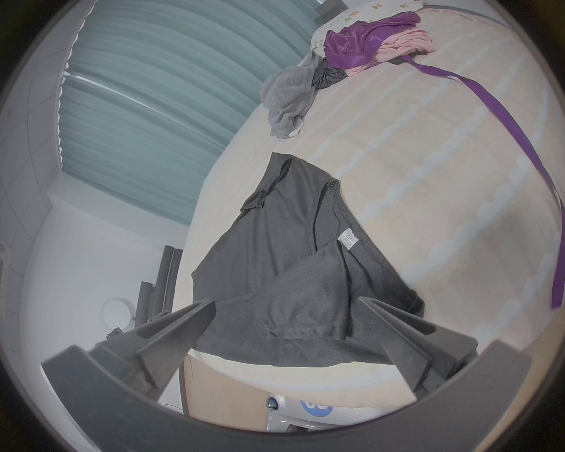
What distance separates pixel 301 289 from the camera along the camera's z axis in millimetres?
181

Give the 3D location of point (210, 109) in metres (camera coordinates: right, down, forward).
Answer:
(-0.680, -1.103, 1.148)

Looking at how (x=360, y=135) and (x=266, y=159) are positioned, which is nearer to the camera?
(x=360, y=135)

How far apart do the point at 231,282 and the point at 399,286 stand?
313 mm

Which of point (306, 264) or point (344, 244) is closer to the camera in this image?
point (344, 244)

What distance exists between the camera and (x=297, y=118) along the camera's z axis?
0.35 meters

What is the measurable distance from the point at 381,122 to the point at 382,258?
0.20 metres

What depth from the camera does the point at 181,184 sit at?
1.75m

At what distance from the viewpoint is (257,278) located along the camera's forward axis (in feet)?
0.85

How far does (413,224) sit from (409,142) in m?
0.11

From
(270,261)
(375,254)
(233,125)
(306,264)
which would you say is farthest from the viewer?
(233,125)

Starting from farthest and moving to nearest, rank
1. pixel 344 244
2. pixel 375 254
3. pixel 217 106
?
pixel 217 106 → pixel 344 244 → pixel 375 254

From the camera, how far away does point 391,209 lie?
0.14 metres

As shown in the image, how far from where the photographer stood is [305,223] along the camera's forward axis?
21.7cm

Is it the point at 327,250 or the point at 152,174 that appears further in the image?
the point at 152,174

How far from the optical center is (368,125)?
189 mm

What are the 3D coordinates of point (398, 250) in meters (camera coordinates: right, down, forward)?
(0.109, 0.023, 0.121)

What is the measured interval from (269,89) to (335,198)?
0.40 metres

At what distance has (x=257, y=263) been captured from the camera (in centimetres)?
27.3

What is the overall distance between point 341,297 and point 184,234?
9.247 ft

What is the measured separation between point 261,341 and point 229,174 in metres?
0.67

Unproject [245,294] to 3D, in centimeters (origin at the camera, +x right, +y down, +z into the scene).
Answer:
(-6.7, 12.7, 26.6)

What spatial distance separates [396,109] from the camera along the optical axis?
0.16 meters
